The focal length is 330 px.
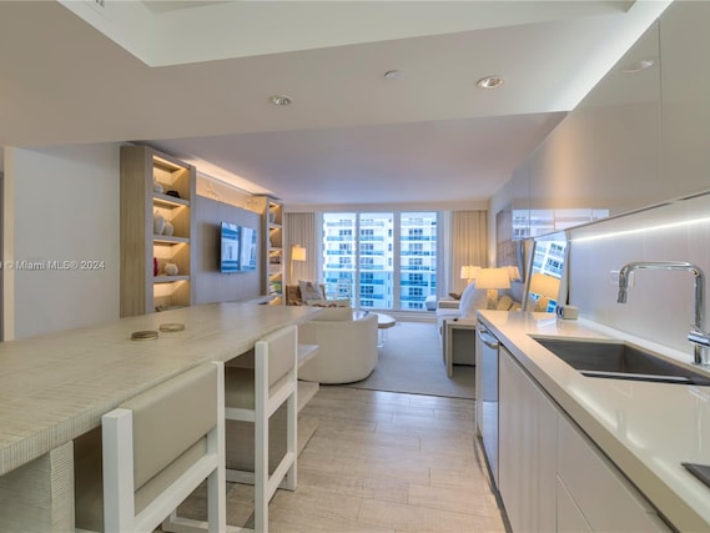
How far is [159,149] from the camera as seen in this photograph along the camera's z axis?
381 cm

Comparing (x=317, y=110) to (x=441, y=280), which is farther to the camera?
(x=441, y=280)

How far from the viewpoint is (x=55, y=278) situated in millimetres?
2978

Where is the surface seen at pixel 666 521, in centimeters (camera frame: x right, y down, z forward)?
(53, 44, 59)

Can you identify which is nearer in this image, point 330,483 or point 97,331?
point 97,331

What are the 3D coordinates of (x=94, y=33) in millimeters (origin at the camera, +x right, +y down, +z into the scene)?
(-1155, -1031, 1434)

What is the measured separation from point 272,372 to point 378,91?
1.64m

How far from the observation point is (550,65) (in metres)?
1.71

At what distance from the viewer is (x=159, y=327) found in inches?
59.1

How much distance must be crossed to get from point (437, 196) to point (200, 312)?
18.8ft

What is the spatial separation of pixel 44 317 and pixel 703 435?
415 centimetres

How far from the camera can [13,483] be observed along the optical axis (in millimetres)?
624

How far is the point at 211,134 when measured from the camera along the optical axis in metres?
2.61

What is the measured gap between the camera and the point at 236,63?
5.46 ft

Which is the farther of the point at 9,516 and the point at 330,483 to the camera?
the point at 330,483

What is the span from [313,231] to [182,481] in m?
7.29

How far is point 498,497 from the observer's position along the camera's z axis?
75.8 inches

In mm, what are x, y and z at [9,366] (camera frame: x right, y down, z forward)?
(-985, 284, 915)

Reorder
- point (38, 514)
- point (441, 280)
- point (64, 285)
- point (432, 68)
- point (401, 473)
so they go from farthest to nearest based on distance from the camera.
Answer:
point (441, 280)
point (64, 285)
point (401, 473)
point (432, 68)
point (38, 514)

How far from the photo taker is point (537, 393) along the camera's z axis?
123 cm

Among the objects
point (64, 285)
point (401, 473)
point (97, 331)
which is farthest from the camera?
point (64, 285)

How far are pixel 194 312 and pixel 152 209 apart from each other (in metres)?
2.28

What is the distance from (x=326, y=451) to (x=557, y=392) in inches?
71.1
